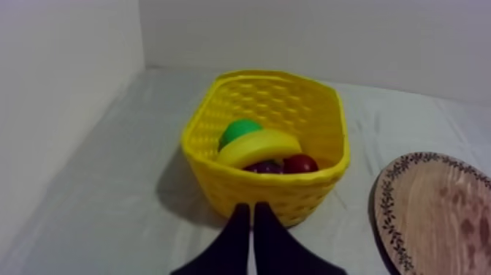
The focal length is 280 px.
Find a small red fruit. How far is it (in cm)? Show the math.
Position in the image: (300, 164)
Endpoints: (283, 164), (315, 162)
Apparent size = √((315 - 283)² + (164 - 162)²) = 32 px
Real size ≈ 4.1 cm
Distance from the camera = focal length · real size / apparent size = 280 · 4.1 / 32 = 35.9 cm
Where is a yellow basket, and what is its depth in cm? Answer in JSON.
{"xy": [291, 110], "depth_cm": 44.5}
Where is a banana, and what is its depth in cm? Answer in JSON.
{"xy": [257, 148], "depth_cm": 34.2}
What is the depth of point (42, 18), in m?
0.318
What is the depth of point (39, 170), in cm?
34.7
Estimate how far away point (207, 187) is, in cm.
29.5
